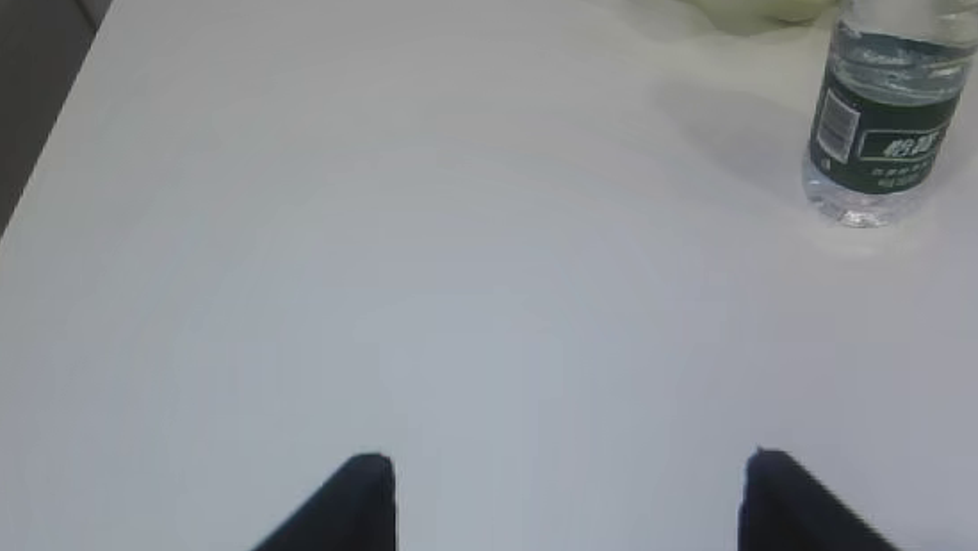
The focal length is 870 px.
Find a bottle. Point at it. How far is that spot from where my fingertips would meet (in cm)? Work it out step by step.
Where the fingertips would meet: at (567, 516), depth ≈ 12.0 cm
Bottle: at (909, 29), depth ≈ 34.8 cm
Ahead = object depth - fingertip depth = 34.8 - 12.0 = 22.8 cm
Right of the fingertips ≈ 13.9 cm
Down from the fingertips ≈ -13.2 cm
Total distance = √(ahead² + right² + down²) = √(22.8² + 13.9² + (-13.2)²) = 29.8 cm
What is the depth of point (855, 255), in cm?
42.5
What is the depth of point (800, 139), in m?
0.475
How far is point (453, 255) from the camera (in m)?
0.439
